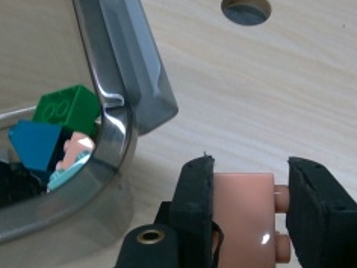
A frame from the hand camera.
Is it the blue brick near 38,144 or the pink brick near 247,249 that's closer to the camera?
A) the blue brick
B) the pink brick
B
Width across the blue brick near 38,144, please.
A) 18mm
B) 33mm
B
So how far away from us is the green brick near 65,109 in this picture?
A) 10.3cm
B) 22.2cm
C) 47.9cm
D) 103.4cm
B
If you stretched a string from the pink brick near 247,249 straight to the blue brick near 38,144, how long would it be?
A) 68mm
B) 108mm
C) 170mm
C
